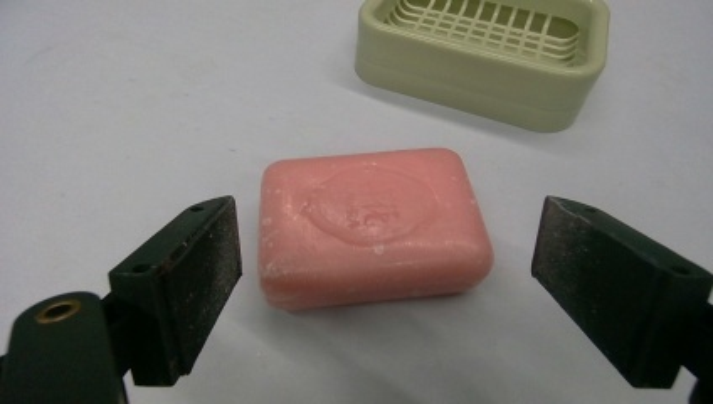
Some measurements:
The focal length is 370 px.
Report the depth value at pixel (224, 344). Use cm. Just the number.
12.5

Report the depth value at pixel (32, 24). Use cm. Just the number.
24.3

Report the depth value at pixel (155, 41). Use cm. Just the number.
23.1

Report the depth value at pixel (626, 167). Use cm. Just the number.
17.0

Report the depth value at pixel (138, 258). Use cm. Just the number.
6.6

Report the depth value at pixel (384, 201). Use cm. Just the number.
12.5

